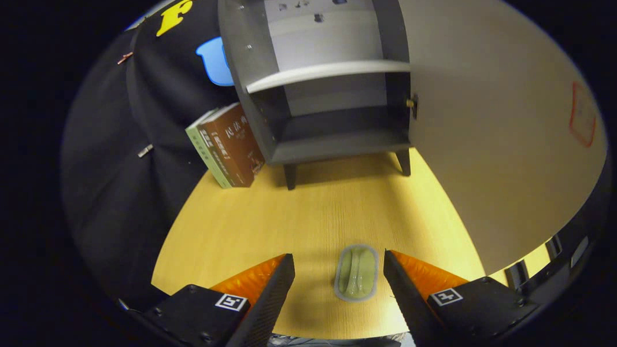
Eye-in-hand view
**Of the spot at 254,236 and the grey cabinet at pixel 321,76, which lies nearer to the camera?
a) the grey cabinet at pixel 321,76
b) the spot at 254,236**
a)

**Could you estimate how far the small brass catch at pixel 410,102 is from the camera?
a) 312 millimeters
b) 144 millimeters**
a)

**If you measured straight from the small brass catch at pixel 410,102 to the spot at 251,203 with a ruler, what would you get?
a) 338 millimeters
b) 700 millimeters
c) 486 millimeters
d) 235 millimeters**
c)

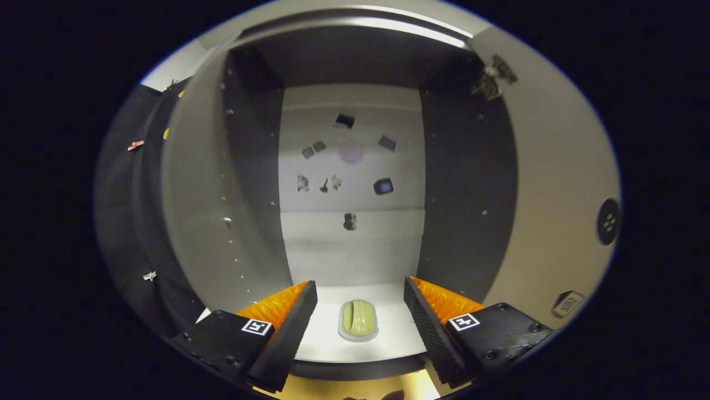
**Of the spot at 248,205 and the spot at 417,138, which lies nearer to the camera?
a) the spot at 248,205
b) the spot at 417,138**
a)

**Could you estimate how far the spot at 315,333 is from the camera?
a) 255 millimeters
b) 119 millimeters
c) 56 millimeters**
a)

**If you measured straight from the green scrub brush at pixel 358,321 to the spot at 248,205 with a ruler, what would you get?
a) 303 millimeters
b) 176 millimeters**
a)

